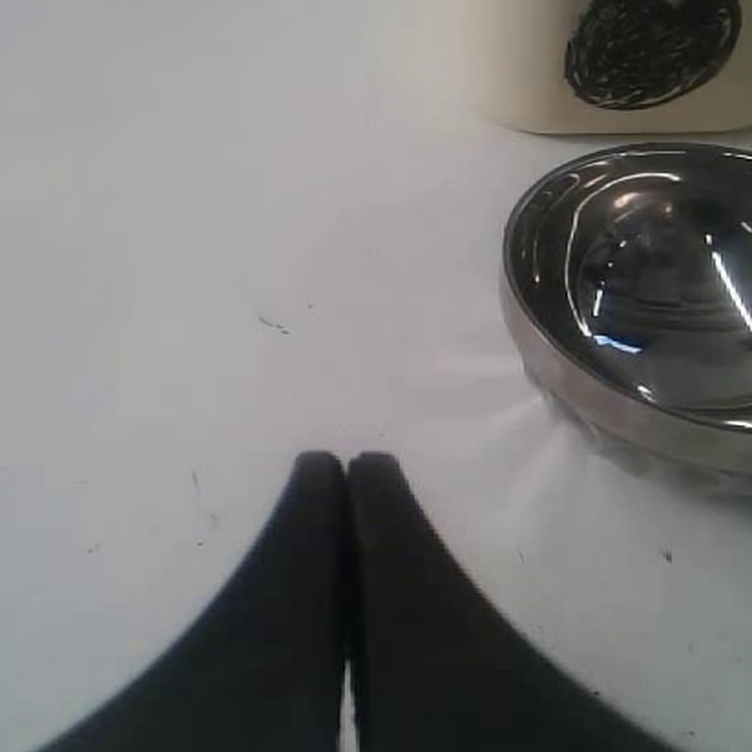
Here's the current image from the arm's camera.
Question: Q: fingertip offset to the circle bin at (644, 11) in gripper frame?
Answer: Right by 4.6 inches, up by 1.8 inches, forward by 10.2 inches.

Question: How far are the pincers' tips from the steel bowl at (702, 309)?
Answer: 7.1 inches.

